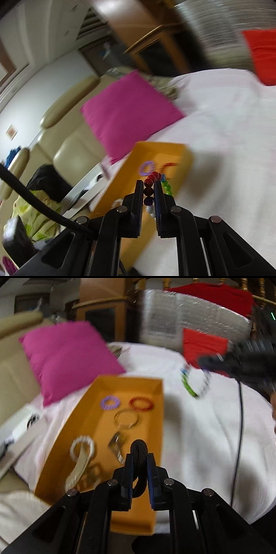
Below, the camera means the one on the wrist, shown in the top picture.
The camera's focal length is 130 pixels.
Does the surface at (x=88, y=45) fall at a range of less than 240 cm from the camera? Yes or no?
no
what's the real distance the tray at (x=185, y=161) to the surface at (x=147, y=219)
15.3 cm
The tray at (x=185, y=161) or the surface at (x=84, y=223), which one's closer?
the surface at (x=84, y=223)
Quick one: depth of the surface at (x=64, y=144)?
66.7 cm
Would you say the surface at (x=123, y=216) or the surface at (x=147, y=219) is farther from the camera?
the surface at (x=147, y=219)
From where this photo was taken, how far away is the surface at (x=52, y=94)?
329.9 cm
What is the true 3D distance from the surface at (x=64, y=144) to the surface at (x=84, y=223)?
72.3 cm
